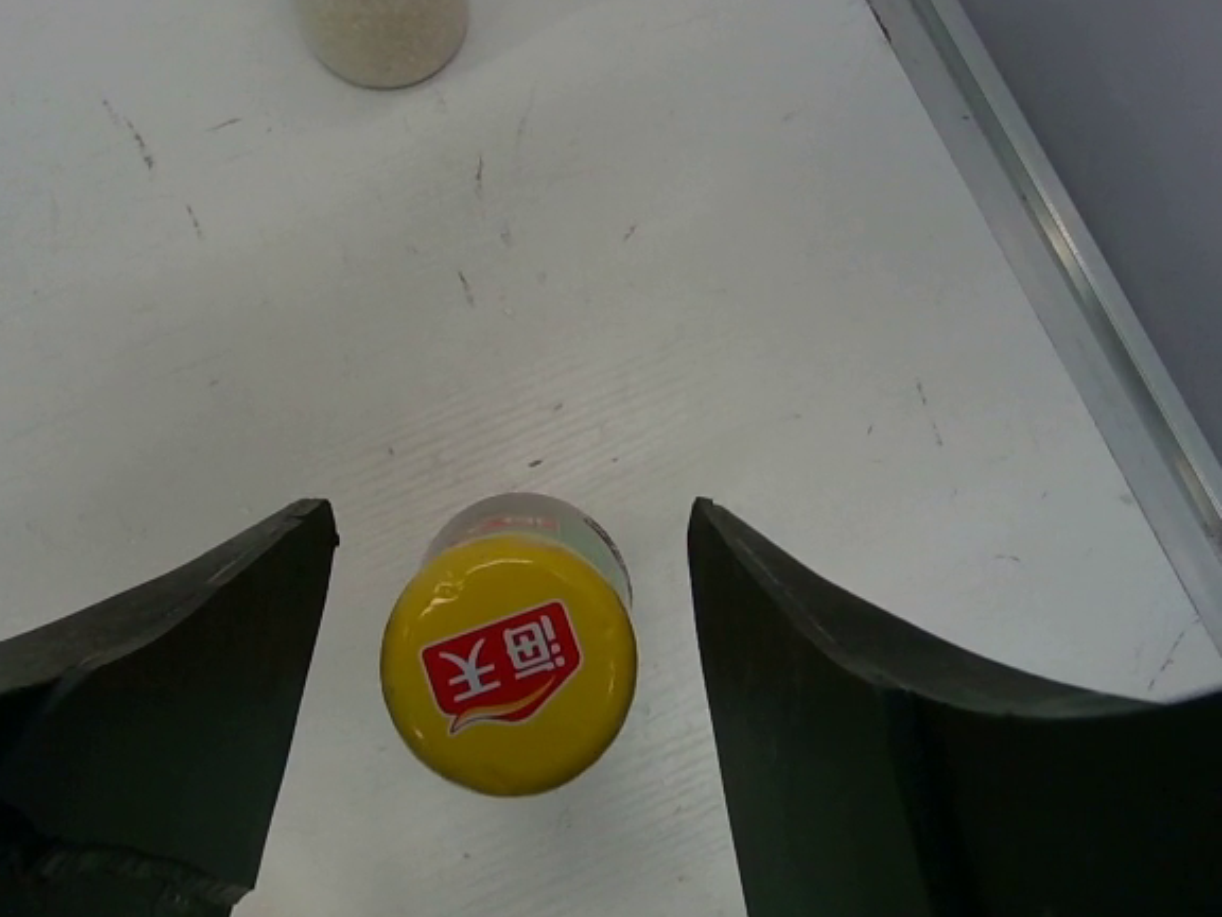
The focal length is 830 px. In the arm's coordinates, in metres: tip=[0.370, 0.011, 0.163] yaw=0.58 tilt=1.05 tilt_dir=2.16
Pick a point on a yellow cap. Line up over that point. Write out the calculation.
Yellow cap: at (508, 663)
Where the gripper would land: (508, 525)
Offset right in the picture ≈ 0.003 m
Offset up in the picture ≈ -0.019 m
Picture right, in the arm's axes = (cos(yaw), sin(yaw)) = (cos(0.58), sin(0.58)) = (0.836, 0.548)
Picture up, in the arm's axes = (-sin(yaw), cos(yaw)) = (-0.548, 0.836)
Move = offset right * picture right + offset up * picture up = 0.003 * (0.836, 0.548) + (-0.019) * (-0.548, 0.836) = (0.013, -0.014) m
Goal = tip + move = (0.370, 0.011) + (0.013, -0.014) = (0.383, -0.003) m
Distance to move = sqrt(0.013^2 + (-0.014)^2) = 0.019 m
Already lined up (within 0.02 m)? 0.019 < 0.02, so yes
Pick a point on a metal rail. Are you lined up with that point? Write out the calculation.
Metal rail: at (1021, 209)
Where the gripper would land: (508, 525)
Offset right in the picture ≈ 0.185 m
Offset up in the picture ≈ 0.130 m
Picture right, in the arm's axes = (cos(yaw), sin(yaw)) = (cos(0.58), sin(0.58)) = (0.836, 0.548)
Picture up, in the arm's axes = (-sin(yaw), cos(yaw)) = (-0.548, 0.836)
Move = offset right * picture right + offset up * picture up = 0.185 * (0.836, 0.548) + 0.130 * (-0.548, 0.836) = (0.083, 0.210) m
Goal = tip + move = (0.370, 0.011) + (0.083, 0.210) = (0.453, 0.221) m
Distance to move = sqrt(0.083^2 + 0.210^2) = 0.226 m
Lined up (within 0.02 m)? 0.226 >= 0.02, so no
